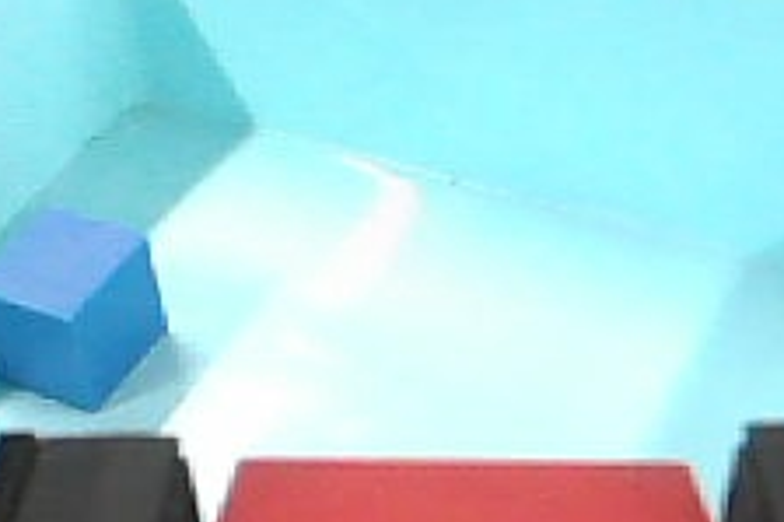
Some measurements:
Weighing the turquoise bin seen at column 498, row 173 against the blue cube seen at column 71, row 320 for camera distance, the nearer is the blue cube.
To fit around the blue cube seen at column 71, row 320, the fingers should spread 4.6 centimetres.
